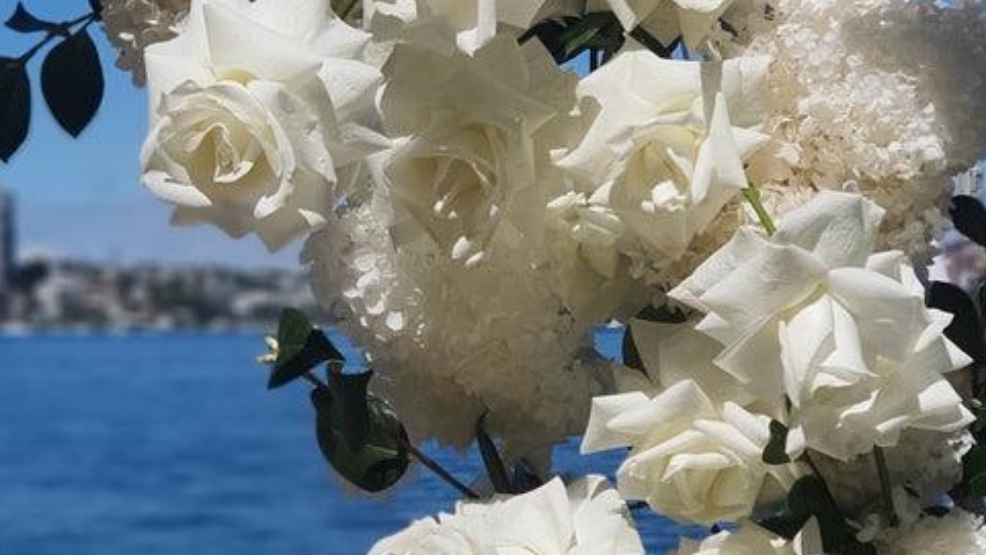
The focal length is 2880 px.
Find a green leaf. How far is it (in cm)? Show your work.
Pixel: (359, 431)
Edge pixels: (326, 369), (388, 488)
Apparent size = √((388 − 326)² + (488 − 369)²) = 134 px
Actual size ≈ 5.9 cm
Depth = focal length × actual size / apparent size = 2880 × 5.9 / 134 = 126.8 cm
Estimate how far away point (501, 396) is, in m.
1.247
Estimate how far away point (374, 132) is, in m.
1.143
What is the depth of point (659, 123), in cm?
114.6
